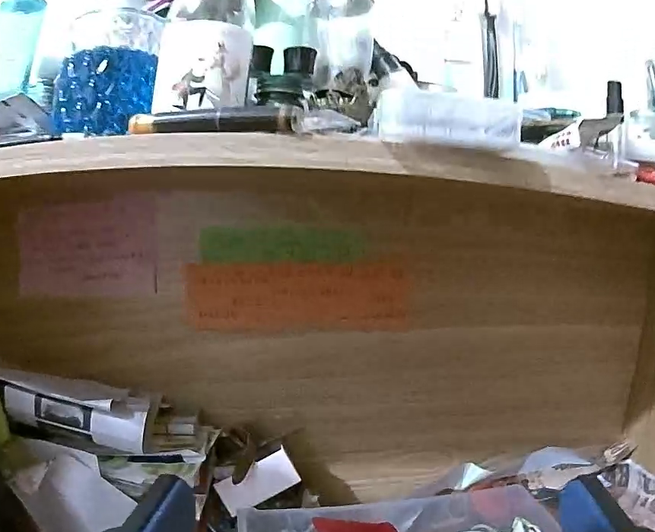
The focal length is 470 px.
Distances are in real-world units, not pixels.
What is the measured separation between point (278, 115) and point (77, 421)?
0.797ft

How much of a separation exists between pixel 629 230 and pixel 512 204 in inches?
6.55

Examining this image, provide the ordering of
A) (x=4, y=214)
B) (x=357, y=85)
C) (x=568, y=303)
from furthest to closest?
(x=568, y=303) → (x=4, y=214) → (x=357, y=85)

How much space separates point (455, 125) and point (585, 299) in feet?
1.23

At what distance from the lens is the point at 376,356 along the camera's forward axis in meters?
0.45

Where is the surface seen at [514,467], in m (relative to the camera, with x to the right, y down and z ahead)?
(0.220, 0.232, 0.481)

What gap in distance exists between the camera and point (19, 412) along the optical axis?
0.889 ft

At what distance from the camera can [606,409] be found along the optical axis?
1.622 feet

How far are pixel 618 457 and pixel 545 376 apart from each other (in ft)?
0.56

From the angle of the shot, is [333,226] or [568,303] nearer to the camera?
[333,226]

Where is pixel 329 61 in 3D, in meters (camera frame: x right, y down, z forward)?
(-0.001, -0.142, 0.301)

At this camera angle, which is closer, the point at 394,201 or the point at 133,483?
the point at 133,483

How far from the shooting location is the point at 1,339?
1.272ft

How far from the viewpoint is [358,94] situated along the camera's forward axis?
25.5cm

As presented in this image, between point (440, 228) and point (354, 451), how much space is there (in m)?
0.24

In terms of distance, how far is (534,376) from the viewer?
1.555ft

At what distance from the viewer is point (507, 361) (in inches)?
18.41

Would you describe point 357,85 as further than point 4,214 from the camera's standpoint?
No

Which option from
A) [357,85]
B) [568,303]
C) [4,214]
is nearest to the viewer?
[357,85]

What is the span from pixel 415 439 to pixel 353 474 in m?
0.08

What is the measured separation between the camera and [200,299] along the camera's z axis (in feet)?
1.37

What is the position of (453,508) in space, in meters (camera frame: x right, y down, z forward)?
(0.108, 0.209, 0.357)

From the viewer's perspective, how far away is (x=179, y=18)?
0.22 meters
